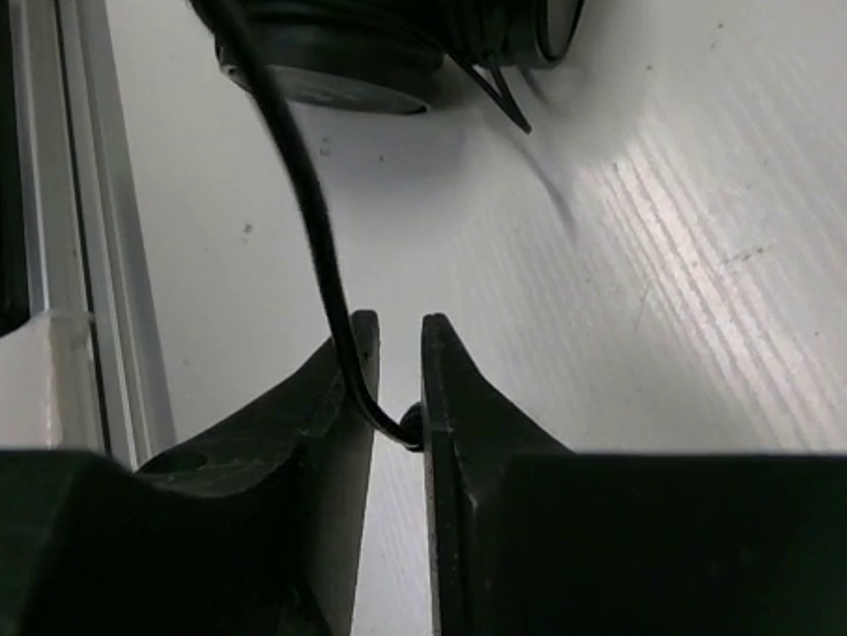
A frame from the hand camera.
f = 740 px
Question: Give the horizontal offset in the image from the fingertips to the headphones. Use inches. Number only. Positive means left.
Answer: 0.5

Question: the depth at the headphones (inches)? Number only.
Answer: 7.7

